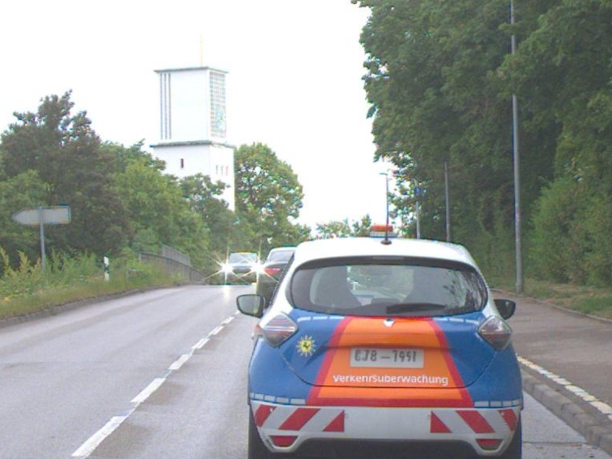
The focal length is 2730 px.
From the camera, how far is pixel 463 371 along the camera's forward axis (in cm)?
1588

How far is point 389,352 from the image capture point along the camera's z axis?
624 inches

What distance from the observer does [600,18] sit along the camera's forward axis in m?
54.4

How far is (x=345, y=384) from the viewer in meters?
15.9

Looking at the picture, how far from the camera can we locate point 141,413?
23846mm

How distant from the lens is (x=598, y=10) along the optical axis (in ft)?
178

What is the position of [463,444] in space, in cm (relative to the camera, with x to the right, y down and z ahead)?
(91, 124, 1583)

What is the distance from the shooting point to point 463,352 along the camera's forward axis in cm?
1586

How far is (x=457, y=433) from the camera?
623 inches

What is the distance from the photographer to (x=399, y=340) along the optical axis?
1592 cm
